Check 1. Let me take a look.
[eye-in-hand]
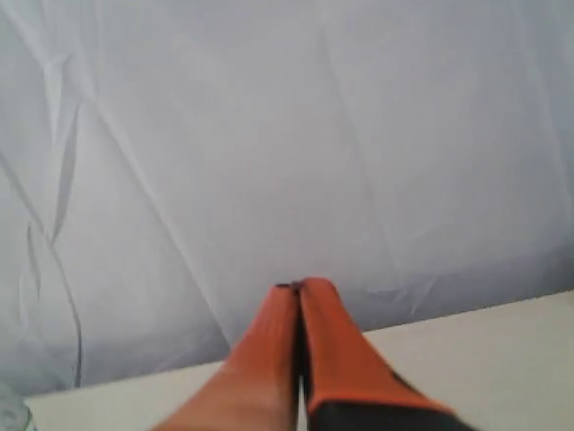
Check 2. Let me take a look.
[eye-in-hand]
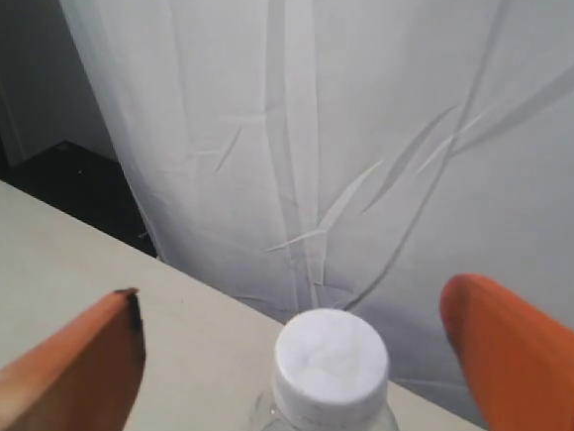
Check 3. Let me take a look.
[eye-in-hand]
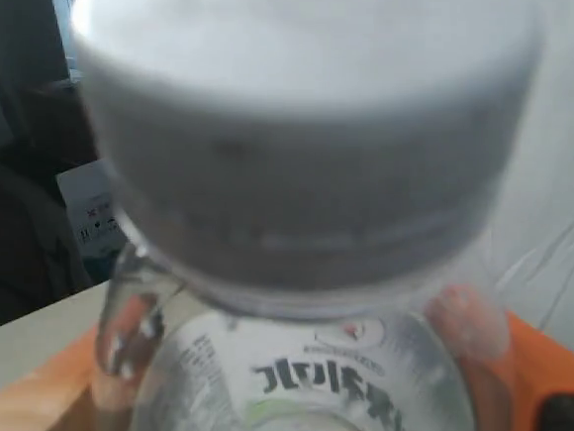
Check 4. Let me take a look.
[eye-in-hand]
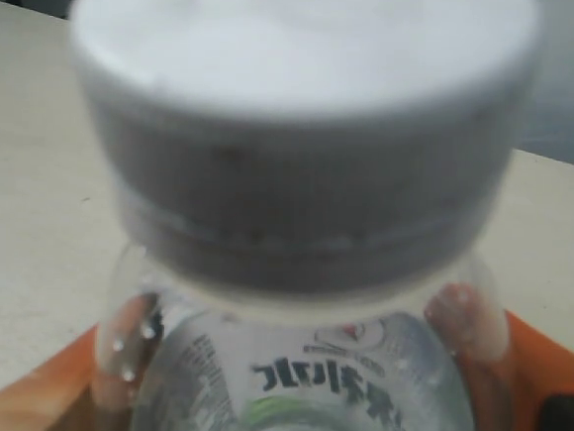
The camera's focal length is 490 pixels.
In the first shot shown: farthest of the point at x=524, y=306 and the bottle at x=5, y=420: point at x=524, y=306
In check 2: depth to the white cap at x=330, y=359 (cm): 15.5
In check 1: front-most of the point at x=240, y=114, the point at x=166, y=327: point at x=240, y=114
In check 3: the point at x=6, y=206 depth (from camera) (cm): 155.6
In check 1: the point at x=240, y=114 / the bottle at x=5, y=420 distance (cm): 34.5
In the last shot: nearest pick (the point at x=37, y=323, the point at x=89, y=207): point at x=37, y=323
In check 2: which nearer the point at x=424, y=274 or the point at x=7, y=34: point at x=424, y=274
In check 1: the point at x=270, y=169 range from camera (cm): 53.6
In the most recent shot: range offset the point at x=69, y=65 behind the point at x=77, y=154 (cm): 12.0
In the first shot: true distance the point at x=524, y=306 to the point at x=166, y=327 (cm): 44.5
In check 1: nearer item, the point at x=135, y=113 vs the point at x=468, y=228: point at x=135, y=113
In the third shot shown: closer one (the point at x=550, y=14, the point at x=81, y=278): point at x=550, y=14
